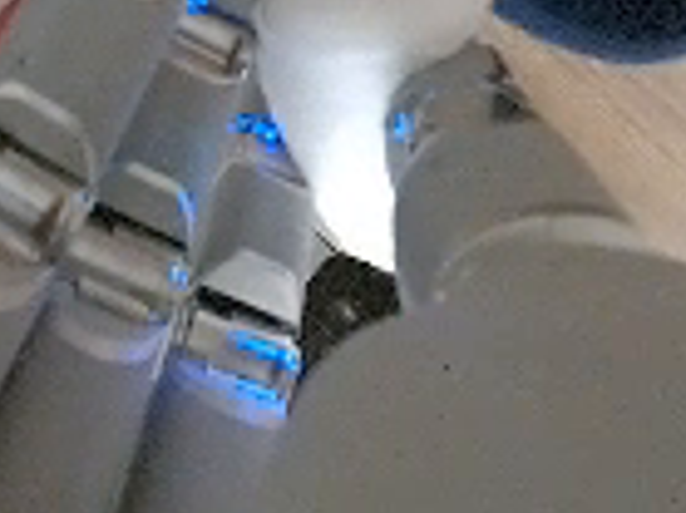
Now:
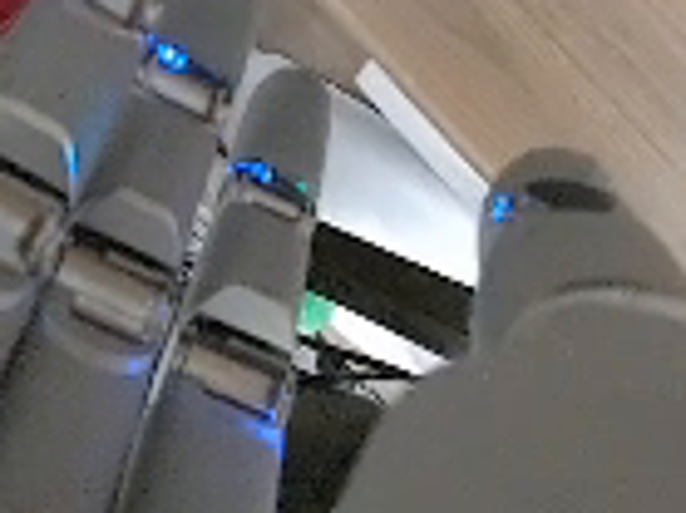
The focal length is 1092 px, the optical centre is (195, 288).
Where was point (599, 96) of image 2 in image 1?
[645, 141]
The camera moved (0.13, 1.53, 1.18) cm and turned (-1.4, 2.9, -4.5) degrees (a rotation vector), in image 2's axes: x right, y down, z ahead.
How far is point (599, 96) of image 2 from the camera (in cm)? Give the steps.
Same point in image 1: (645, 141)
Lens distortion: small, but non-square pixels can throw off triangulation
Estimated depth ~ 38.1 cm
